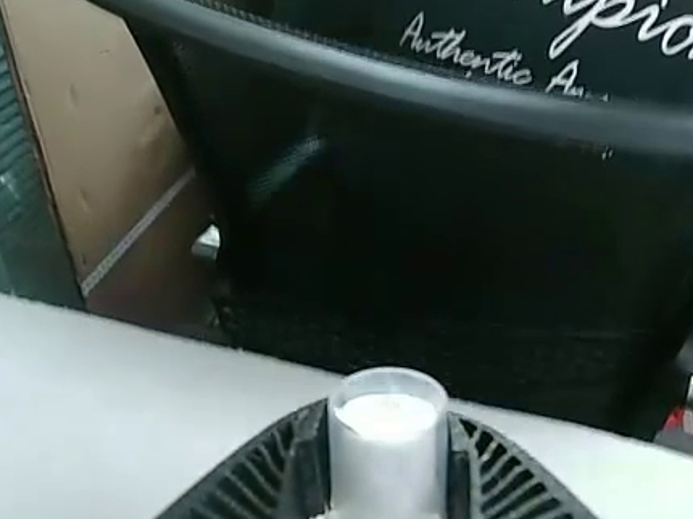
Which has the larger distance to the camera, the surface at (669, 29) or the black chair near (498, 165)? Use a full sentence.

Of the pair the surface at (669, 29) and the black chair near (498, 165), the one farther out is the surface at (669, 29).

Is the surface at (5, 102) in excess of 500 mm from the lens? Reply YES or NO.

YES

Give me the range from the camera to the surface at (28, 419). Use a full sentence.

In this image, the depth of the surface at (28, 419) is roughly 416 mm.

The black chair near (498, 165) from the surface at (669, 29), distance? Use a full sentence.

The black chair near (498, 165) and the surface at (669, 29) are 249 mm apart.

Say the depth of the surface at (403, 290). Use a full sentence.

The range from the camera to the surface at (403, 290) is 587 mm.

